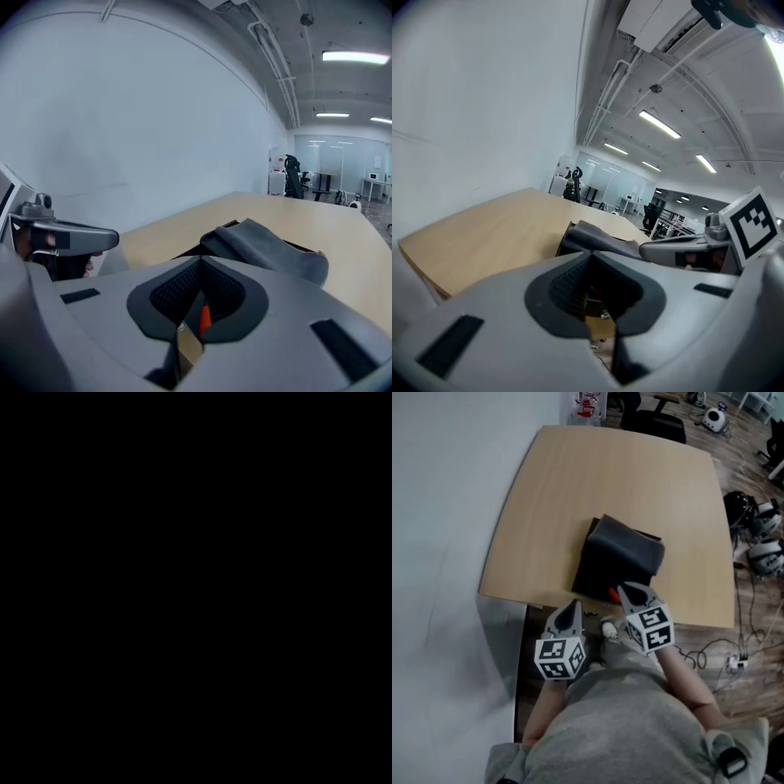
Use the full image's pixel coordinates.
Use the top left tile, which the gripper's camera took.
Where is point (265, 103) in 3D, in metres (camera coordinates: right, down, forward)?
(1.317, -1.799, 1.643)

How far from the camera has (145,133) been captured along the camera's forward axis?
1.692 ft

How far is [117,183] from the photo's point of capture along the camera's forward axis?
1.541 feet

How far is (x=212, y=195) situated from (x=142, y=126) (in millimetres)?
651

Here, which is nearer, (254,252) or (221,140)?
(254,252)

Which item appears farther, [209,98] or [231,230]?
[209,98]

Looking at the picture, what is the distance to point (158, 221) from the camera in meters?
0.599

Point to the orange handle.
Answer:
(205, 321)

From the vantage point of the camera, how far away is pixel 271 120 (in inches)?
73.88

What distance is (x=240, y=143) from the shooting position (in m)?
1.100

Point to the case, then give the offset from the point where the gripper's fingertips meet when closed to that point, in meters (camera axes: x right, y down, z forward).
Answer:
(267, 249), offset (0.142, 0.056, 0.090)

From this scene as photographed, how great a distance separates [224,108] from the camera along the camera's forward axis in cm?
88.4

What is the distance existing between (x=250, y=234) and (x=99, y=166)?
603 millimetres

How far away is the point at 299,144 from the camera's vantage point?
318.5cm

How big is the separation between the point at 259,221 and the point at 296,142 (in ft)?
16.392

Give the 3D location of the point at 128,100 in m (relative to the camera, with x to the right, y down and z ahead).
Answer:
(-0.336, -0.457, 0.426)

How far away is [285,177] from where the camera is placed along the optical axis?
173.0cm

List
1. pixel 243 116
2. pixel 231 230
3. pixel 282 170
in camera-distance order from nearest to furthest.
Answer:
pixel 231 230
pixel 243 116
pixel 282 170

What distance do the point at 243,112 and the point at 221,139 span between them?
0.639 m
